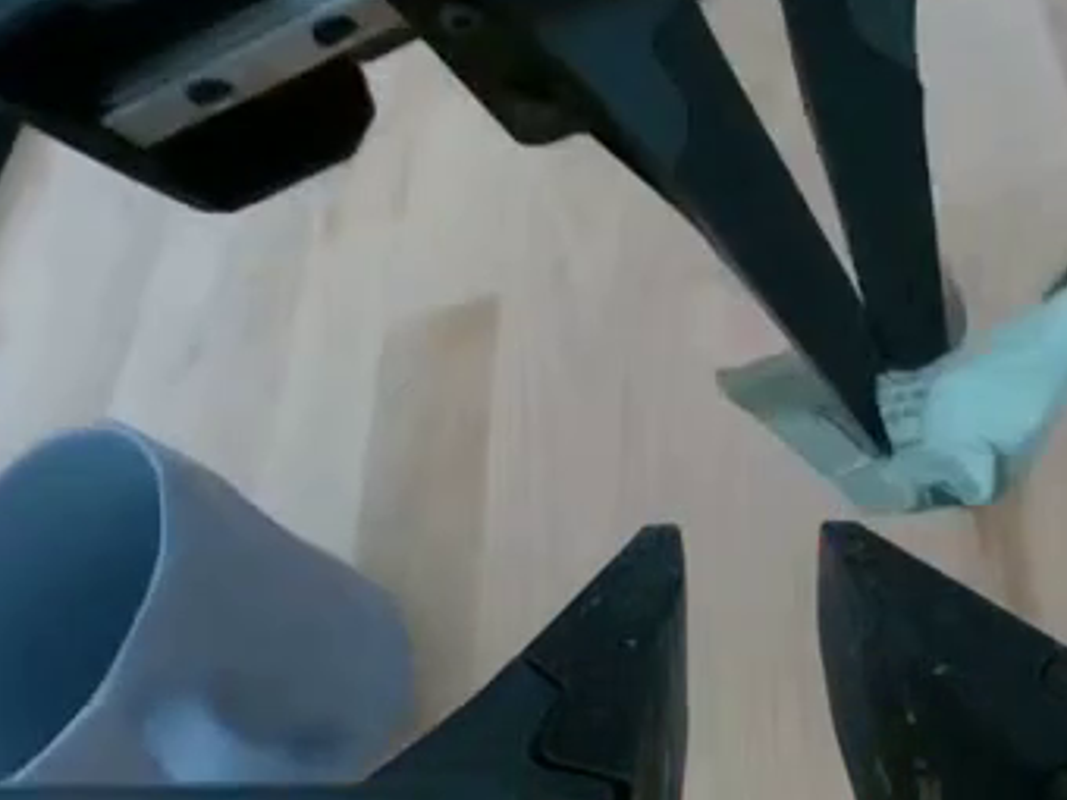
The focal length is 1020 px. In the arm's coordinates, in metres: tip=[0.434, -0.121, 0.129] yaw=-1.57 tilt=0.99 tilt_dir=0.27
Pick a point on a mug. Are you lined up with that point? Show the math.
Mug: pixel (133, 644)
Spot straight below the gripper: (945, 797)
Error right in the image ≈ -0.140 m
Error up in the image ≈ 0.023 m
Image right, in the arm's axes = (cos(yaw), sin(yaw)) = (cos(-1.57), sin(-1.57)) = (0.001, -1.000)
Image up, in the arm's axes = (-sin(yaw), cos(yaw)) = (1.000, 0.001)
Move = error right × image right + error up × image up = -0.140 × (0.001, -1.000) + 0.023 × (1.000, 0.001) = (0.023, 0.140) m
Goal = tip + move = (0.434, -0.121) + (0.023, 0.140) = (0.457, 0.019) m
Distance to move = √(0.023² + 0.140²) = 0.142 m
Lined up (within 0.02 m)? 0.142 ≥ 0.02, so no
